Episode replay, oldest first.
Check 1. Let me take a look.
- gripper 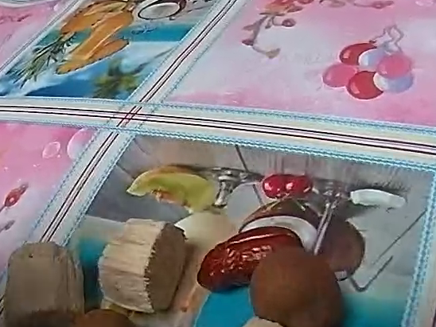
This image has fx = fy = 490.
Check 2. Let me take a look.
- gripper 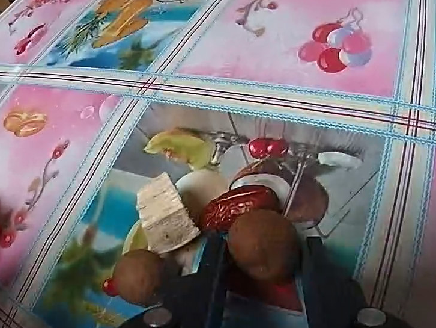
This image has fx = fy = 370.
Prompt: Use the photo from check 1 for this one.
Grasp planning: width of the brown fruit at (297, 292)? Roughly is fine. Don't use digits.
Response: twenty-five millimetres

